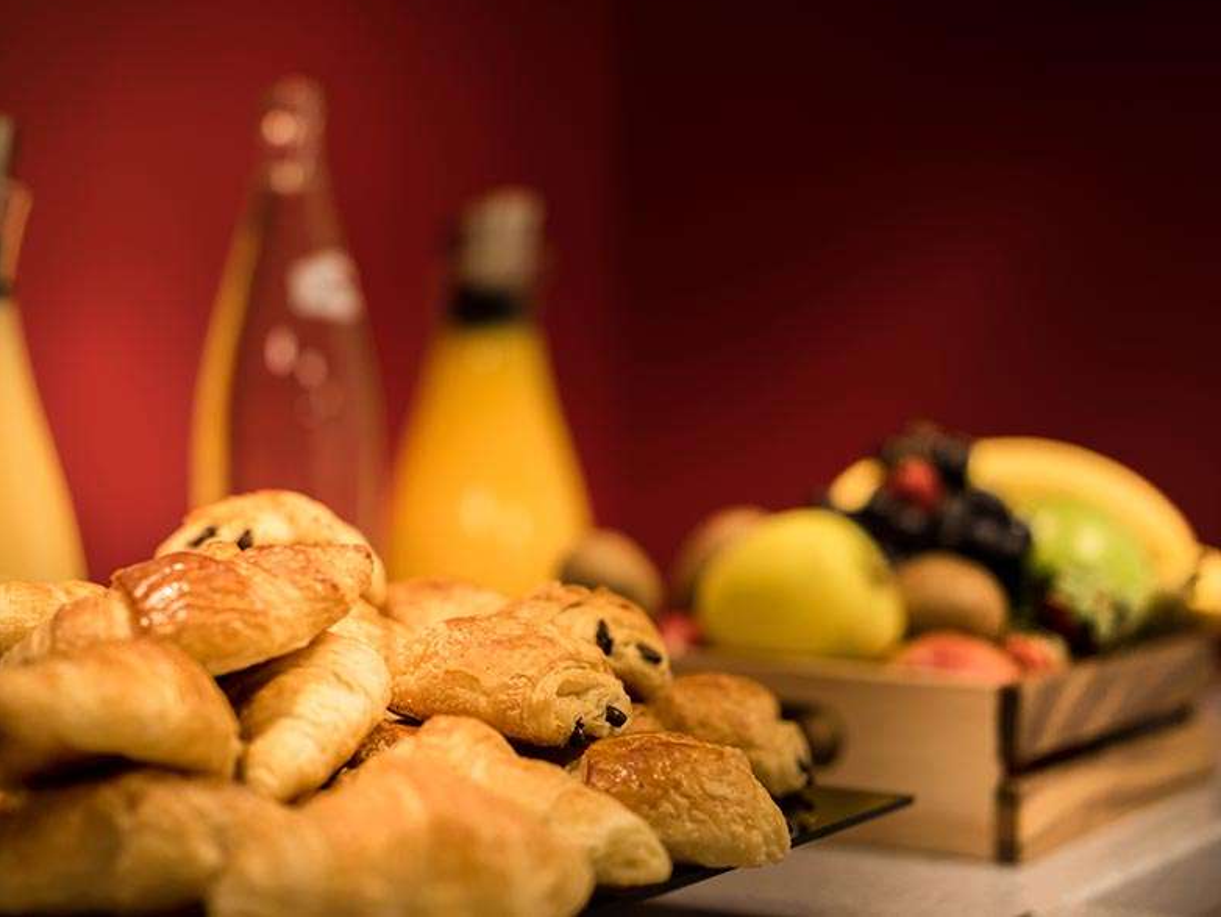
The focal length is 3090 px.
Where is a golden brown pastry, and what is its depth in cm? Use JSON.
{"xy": [214, 605], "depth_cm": 85.9}
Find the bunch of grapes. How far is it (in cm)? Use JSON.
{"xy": [942, 508], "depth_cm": 126.9}
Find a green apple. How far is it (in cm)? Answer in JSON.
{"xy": [803, 589], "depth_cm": 119.5}
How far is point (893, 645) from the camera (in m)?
1.215
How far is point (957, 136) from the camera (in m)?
1.831
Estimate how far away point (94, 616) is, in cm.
84.9
